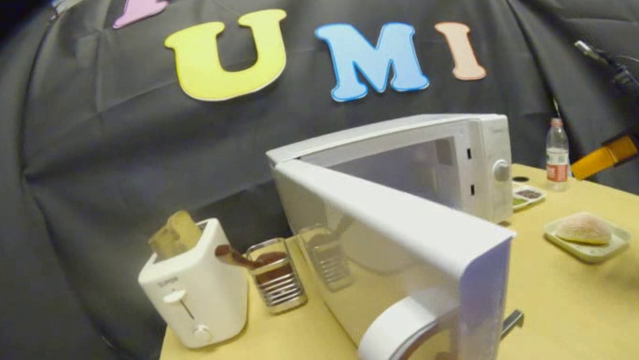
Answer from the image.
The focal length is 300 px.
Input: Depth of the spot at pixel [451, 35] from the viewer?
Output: 94.6cm
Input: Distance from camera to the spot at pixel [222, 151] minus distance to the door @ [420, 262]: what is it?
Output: 62.3cm
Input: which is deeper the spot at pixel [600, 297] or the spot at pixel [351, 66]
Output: the spot at pixel [351, 66]
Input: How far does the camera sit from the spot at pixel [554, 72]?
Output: 85.2cm
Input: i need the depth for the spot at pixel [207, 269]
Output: 39.9cm
